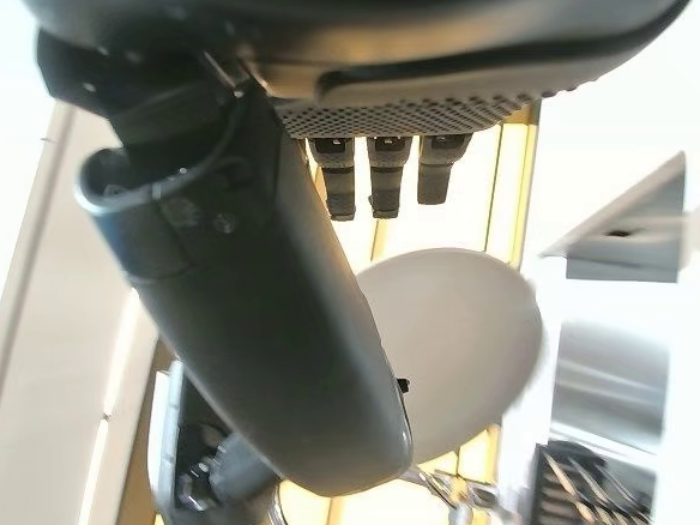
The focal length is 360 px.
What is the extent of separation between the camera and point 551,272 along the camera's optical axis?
0.492m

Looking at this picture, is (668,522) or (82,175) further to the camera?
(668,522)

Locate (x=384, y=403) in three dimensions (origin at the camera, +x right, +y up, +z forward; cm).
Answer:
(0.8, -3.2, 8.2)

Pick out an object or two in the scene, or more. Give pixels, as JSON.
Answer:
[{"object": "plate", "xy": [458, 345]}]

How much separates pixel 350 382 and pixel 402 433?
0.106 feet

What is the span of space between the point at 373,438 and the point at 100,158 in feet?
0.249

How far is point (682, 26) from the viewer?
0.644 feet

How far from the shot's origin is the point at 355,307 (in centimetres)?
7.1

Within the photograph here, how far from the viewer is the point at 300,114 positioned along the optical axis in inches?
2.66

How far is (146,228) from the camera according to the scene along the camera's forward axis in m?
0.049

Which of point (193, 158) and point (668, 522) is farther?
point (668, 522)

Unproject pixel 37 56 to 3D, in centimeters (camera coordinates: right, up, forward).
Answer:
(-3.8, 2.5, 4.4)

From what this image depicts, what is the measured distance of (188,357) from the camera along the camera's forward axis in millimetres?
62

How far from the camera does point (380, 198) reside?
0.540 ft

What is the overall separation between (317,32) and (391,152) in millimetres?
96

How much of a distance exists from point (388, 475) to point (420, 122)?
0.087 m

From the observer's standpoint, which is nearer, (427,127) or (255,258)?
(255,258)

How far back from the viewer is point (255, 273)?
55mm
